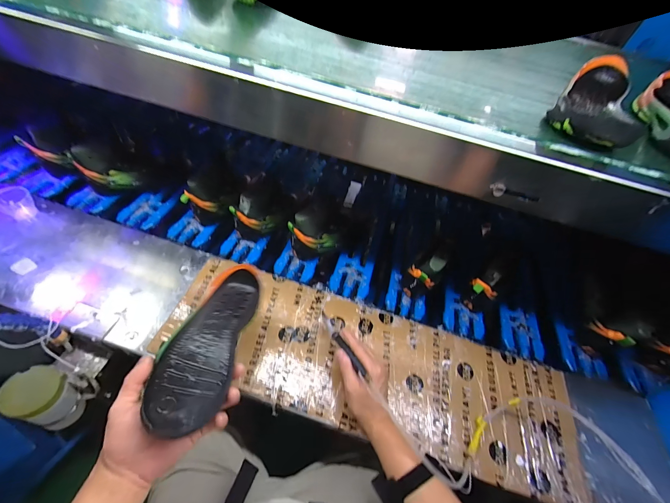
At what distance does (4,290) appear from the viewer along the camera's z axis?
1.841 ft

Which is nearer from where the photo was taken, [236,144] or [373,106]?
[373,106]

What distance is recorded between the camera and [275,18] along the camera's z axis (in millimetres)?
574

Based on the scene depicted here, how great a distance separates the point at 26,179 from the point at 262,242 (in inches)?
26.68

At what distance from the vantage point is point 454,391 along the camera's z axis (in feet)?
1.843

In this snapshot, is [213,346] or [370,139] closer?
[213,346]

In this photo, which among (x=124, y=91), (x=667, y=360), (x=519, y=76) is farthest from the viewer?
(x=124, y=91)

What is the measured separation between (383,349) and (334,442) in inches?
9.04

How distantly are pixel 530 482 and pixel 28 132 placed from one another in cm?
131.5

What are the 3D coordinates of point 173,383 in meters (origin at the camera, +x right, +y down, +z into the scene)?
(-0.202, 0.165, 0.363)

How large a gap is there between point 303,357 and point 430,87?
520 mm

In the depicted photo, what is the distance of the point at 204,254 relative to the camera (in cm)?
66.7

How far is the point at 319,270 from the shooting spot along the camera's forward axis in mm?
1401

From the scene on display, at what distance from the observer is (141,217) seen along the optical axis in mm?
754

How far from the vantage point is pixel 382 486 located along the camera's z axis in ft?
1.412

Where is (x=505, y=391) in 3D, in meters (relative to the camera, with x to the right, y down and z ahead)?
(0.340, 0.278, 0.577)

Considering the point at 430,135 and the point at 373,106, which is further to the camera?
the point at 430,135

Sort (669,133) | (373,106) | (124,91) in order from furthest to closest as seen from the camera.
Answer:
1. (124,91)
2. (669,133)
3. (373,106)

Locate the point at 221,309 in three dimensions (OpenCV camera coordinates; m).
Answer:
(-0.179, 0.091, 0.460)

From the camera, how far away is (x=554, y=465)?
1.676 ft

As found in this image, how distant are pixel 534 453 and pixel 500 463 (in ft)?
0.246

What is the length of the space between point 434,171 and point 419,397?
670 millimetres

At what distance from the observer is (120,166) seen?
74.2cm
